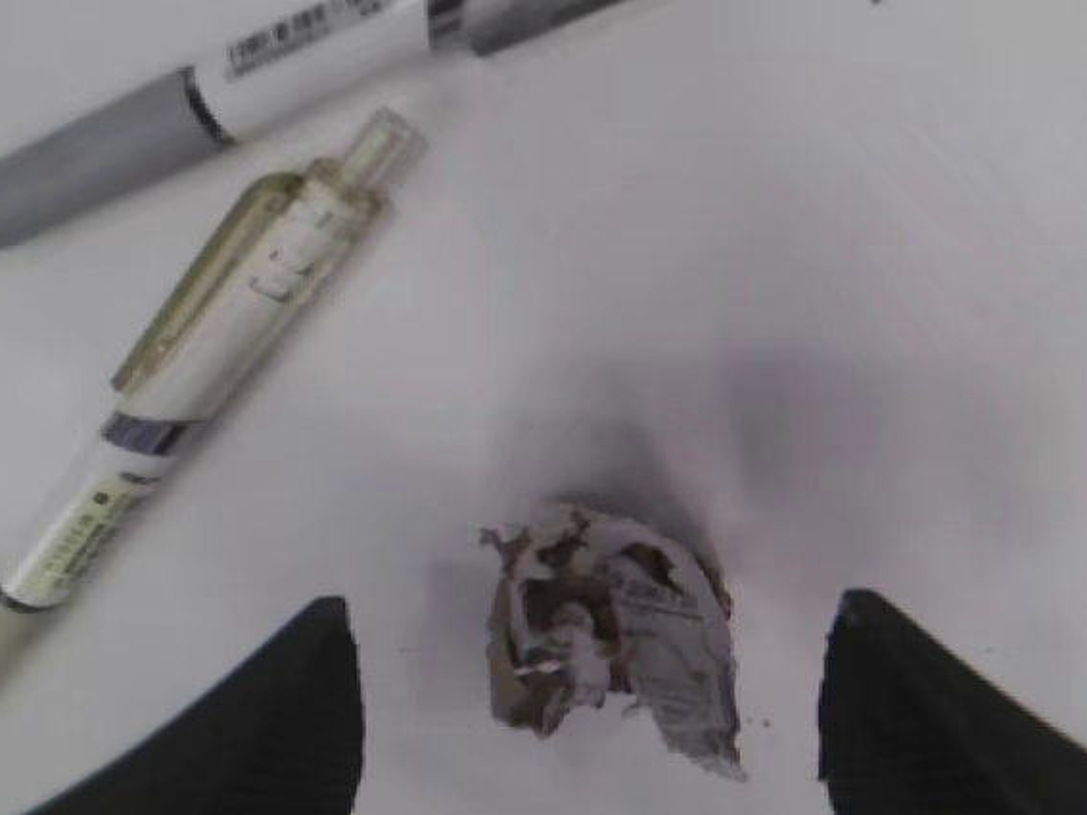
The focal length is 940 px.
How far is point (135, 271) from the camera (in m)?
0.143
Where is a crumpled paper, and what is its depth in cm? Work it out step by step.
Pixel: (610, 643)
Opposite edges: (487, 648), (732, 636)
Size in the image = sqrt((732 - 487)^2 + (648 - 636)^2) = 245 px
Actual size: about 3.6 cm
Depth = focal length * actual size / size in the image = 940 * 3.6 / 245 = 13.8 cm
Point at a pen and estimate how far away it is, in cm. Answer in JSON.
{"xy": [209, 346], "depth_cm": 13.7}
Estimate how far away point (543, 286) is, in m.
0.142
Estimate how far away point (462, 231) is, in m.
0.140
